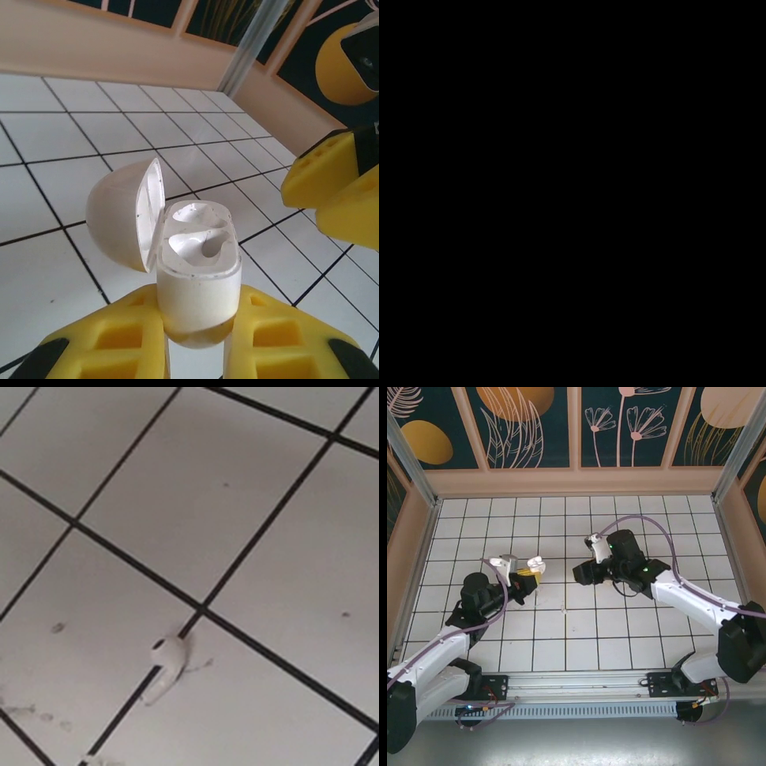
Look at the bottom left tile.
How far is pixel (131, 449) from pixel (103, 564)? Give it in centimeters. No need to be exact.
7
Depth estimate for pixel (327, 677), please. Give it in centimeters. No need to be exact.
28
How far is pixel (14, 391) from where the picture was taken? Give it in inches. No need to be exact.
18
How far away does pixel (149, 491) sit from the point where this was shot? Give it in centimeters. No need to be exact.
36
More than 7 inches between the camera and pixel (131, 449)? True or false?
true
